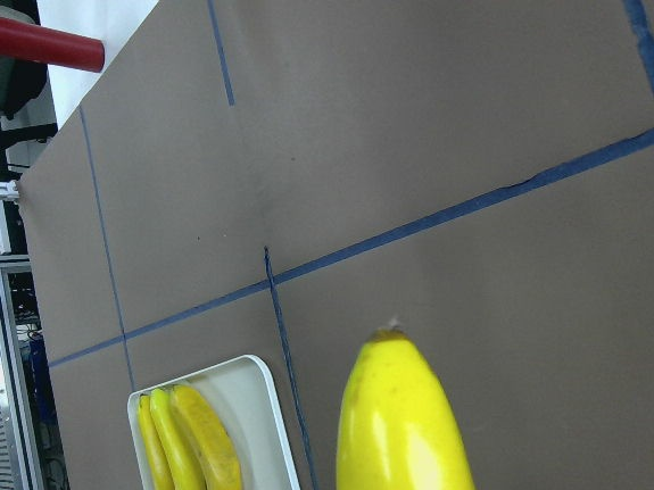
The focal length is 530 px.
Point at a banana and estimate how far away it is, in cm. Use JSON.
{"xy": [405, 488], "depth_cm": 13.2}
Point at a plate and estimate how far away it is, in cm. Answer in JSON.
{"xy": [239, 389], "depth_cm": 63.1}
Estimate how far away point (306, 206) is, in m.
0.526
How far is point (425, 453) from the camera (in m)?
0.136
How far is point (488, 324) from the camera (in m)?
0.399
